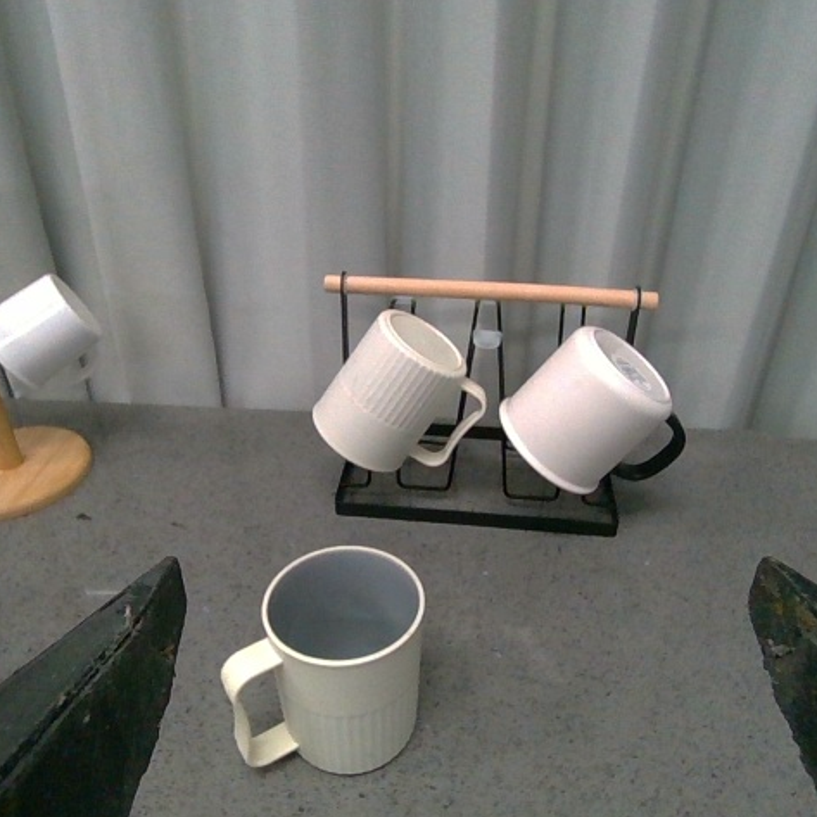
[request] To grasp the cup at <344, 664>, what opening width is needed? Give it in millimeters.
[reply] 91 millimeters
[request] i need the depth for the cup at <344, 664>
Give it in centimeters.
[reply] 31.9 centimeters
